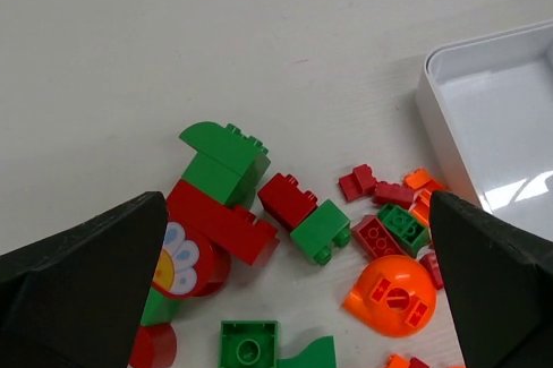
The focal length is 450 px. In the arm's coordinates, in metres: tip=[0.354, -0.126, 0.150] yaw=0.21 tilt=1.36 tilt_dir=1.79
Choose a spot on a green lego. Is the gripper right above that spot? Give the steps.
Green lego: pixel (248, 343)
Going straight down, the gripper lands at: (312, 280)
Offset right in the picture ≈ -0.036 m
Offset up in the picture ≈ -0.037 m
Picture right, in the arm's axes = (cos(yaw), sin(yaw)) = (cos(0.21), sin(0.21)) = (0.978, 0.208)
Picture up, in the arm's axes = (-sin(yaw), cos(yaw)) = (-0.208, 0.978)
Move = offset right · picture right + offset up · picture up = -0.036 · (0.978, 0.208) + (-0.037) · (-0.208, 0.978) = (-0.028, -0.044) m
New position = tip + move = (0.354, -0.126) + (-0.028, -0.044) = (0.326, -0.170) m
Distance to move = √((-0.028)² + (-0.044)²) = 0.052 m
Lined up (within 0.02 m)? 0.052 ≥ 0.02, so no
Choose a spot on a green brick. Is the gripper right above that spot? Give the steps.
Green brick: pixel (410, 233)
Going straight down, the gripper lands at: (312, 280)
Offset right in the picture ≈ 0.059 m
Offset up in the picture ≈ 0.024 m
Picture right, in the arm's axes = (cos(yaw), sin(yaw)) = (cos(0.21), sin(0.21)) = (0.978, 0.208)
Picture up, in the arm's axes = (-sin(yaw), cos(yaw)) = (-0.208, 0.978)
Move = offset right · picture right + offset up · picture up = 0.059 · (0.978, 0.208) + 0.024 · (-0.208, 0.978) = (0.053, 0.036) m
New position = tip + move = (0.354, -0.126) + (0.053, 0.036) = (0.407, -0.090) m
Distance to move = √(0.053² + 0.036²) = 0.064 m
Lined up (within 0.02 m)? 0.064 ≥ 0.02, so no
